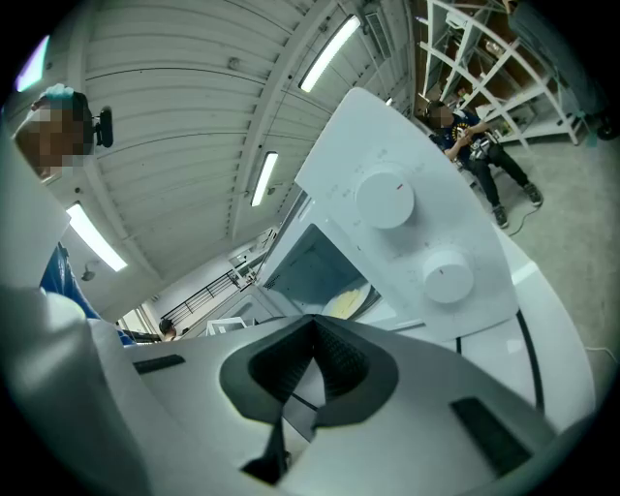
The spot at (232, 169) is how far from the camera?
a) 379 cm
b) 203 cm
b)
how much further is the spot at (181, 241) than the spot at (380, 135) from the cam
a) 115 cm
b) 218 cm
b)
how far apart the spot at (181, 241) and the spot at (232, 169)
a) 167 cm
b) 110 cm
a)
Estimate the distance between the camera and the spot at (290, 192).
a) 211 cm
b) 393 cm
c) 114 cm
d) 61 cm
b)
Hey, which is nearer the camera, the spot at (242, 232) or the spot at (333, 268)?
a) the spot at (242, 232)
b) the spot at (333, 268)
b)
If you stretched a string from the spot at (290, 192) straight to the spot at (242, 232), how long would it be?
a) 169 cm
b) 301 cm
a)
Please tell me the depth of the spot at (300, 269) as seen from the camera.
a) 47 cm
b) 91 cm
a)
